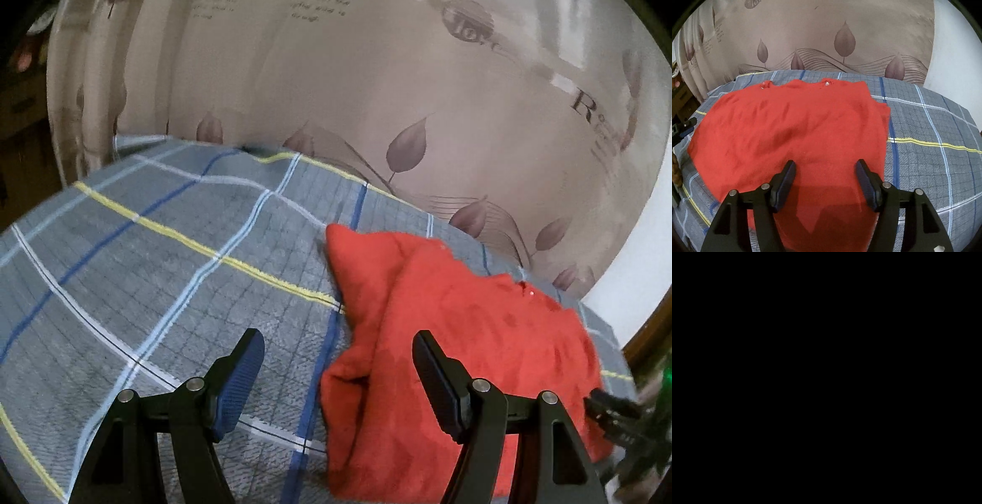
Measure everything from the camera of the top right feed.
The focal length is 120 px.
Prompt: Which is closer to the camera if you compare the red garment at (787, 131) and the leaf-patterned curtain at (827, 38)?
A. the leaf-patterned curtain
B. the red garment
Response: B

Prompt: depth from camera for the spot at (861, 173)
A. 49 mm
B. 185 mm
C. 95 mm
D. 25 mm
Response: C

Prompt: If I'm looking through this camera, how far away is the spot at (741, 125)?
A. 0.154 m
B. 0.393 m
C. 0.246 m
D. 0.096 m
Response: A

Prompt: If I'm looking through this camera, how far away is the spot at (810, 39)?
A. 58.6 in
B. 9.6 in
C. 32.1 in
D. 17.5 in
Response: B

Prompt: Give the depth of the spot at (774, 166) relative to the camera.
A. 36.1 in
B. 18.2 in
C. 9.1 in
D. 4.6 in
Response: D

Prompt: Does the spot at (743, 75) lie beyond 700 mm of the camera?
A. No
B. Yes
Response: A

